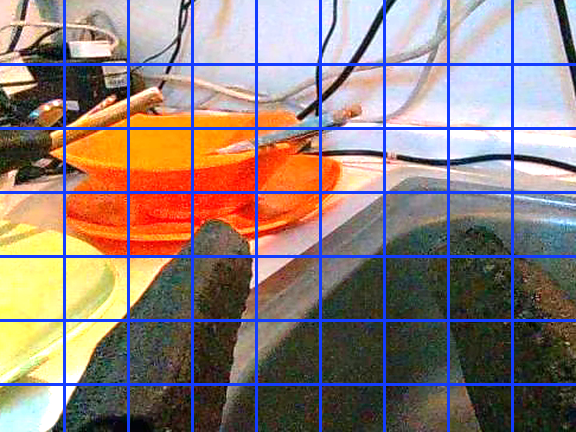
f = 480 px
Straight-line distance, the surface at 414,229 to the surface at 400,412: 13.0 centimeters.
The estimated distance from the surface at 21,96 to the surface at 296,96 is 33.8 centimeters.
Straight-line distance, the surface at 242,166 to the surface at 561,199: 24.0 centimeters.
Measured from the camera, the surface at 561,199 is 34.5 centimeters away.
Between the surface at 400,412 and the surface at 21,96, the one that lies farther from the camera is the surface at 21,96.
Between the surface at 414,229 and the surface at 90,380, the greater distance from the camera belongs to the surface at 414,229.
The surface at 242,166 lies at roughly 29.1 centimeters from the camera.
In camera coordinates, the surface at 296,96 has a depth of 50.9 centimeters.
